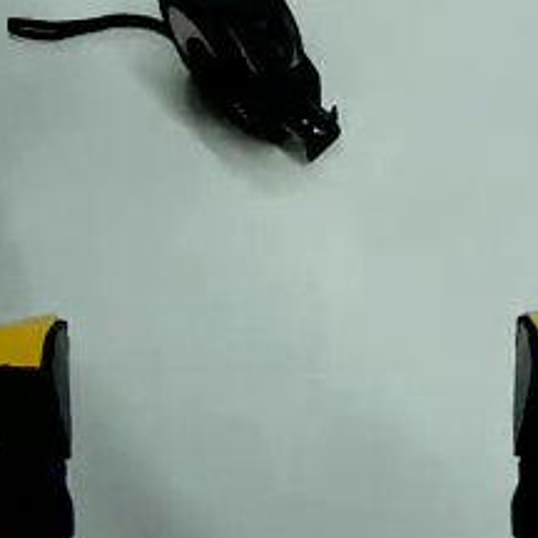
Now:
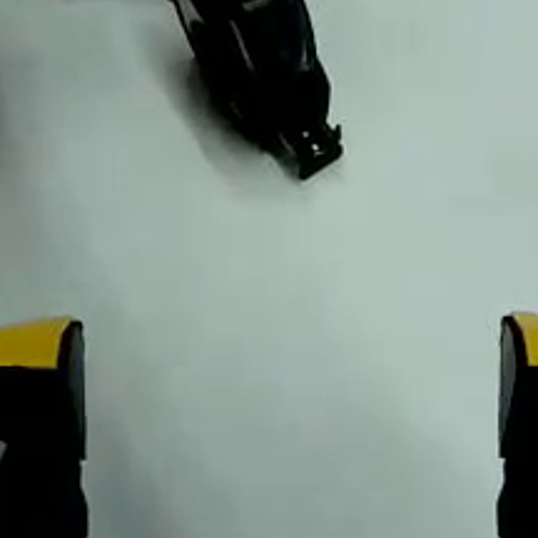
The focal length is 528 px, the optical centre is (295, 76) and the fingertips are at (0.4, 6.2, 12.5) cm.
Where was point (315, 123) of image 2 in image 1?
[311, 109]
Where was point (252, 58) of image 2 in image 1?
[253, 60]
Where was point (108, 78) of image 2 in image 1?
[110, 107]
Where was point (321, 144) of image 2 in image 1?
[321, 127]
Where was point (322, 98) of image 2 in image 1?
[314, 87]
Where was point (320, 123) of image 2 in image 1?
[316, 108]
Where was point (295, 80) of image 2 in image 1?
[290, 74]
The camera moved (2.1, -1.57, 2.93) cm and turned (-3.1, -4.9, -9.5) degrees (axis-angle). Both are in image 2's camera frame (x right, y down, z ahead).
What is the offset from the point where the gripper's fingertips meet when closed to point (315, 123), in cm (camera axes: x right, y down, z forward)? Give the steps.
In image 1: (311, 109)
Lens distortion: small
Without the rotation = (311, 109) rotated by (3.1, 4.9, 9.5) degrees = (353, 87)
Disparity in x = 353 - 315 = 38 px
Pixels from centre = 353 - 295 = 58 px
Depth = (focal length * move right - pixels from centre * move ahead) / disparity = (528 * 2.1 - 58 * 2.93) / 38 = (1108.8 - 169.94) / 38 = 938.86 / 38 = 24.7 cm
Right of the camera = (x - centre x) * depth / focal length = (315 - 295) * 24.7 / 528 = 0.9 cm
Down from the camera = (y - centre y) * depth / focal length = (123 - 76) * 24.7 / 528 = 2.2 cm
From the fingertips = (right, down, depth) - fingertips = (0.9, 2.2, 24.7) - (0.4, 6.2, 12.5) = (0.5, -4.0, 12.2) cm
Between the fingers? no
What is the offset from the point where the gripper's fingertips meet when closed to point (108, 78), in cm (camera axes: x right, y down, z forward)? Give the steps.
In image 1: (110, 107)
Lens distortion: small
Without the rotation = (110, 107) rotated by (3.1, 4.9, 9.5) degrees = (159, 52)
Disparity in x = 159 - 108 = 51 px
Pixels from centre = 159 - 295 = -136 px
Depth = (focal length * move right - pixels from centre * move ahead) / disparity = (528 * 2.1 - (-136) * 2.93) / 51 = (1108.8 - (-398.48)) / 51 = 1507.28 / 51 = 29.6 cm
Right of the camera ≈ -10.9 cm
Down from the camera ≈ 0.1 cm
From the fingertips = (right, down, depth) - fingertips = (-10.9, 0.1, 29.6) - (0.4, 6.2, 12.5) = (-11.3, -6.1, 17.1) cm
Between the fingers? no
